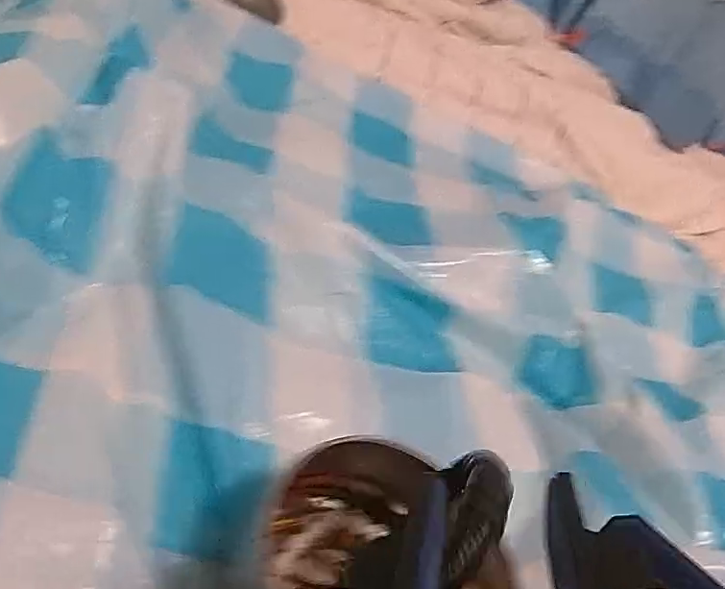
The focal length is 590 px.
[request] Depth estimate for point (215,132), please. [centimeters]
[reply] It's about 33.9 centimeters away.
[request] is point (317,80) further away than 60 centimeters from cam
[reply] No.
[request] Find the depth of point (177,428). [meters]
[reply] Close to 0.212 meters.
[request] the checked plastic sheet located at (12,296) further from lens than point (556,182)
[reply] No.
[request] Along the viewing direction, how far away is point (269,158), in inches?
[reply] About 14.4 inches.
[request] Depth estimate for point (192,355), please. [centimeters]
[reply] Roughly 23.1 centimeters from the viewpoint.
